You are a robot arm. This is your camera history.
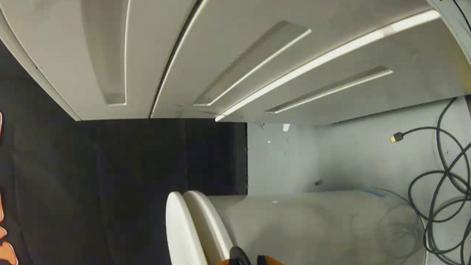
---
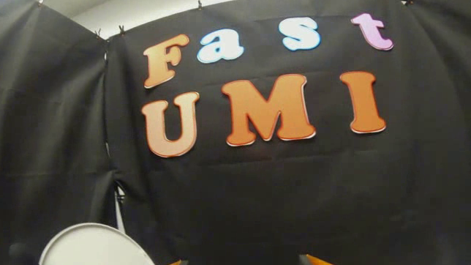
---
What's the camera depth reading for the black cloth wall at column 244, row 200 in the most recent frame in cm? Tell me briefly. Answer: It's roughly 102.7 cm from the lens.
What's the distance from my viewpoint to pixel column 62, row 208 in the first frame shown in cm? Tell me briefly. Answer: Depth: 62.0 cm.
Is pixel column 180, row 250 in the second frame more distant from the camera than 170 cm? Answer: No
